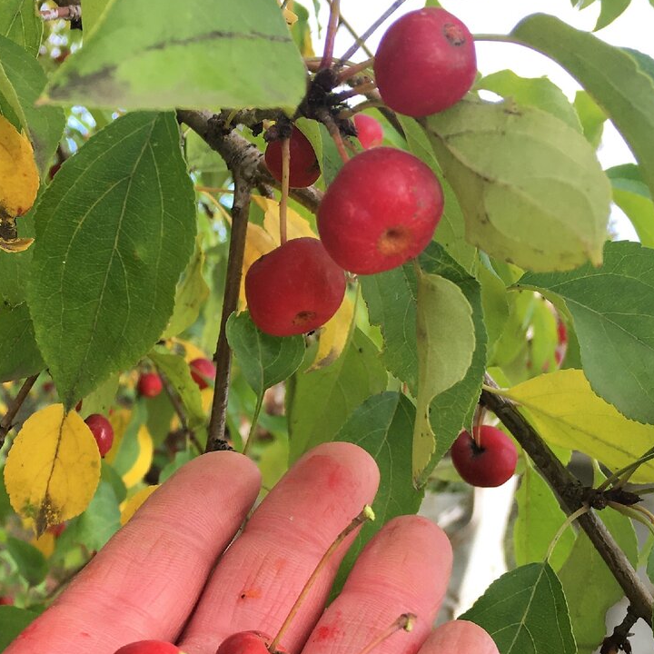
(1) Okay, the green leaf @ (109, 250) versus the tree branch @ (572, 501): which one's closer to the camera?
Solution: Closer: the green leaf
(2) In this picture, how far from the camera is the brown branch @ (226, 313)?
Solution: Close to 34.6 cm.
(3) camera to the surface at (205, 627) distance pls
Solution: It's 38.6 cm away.
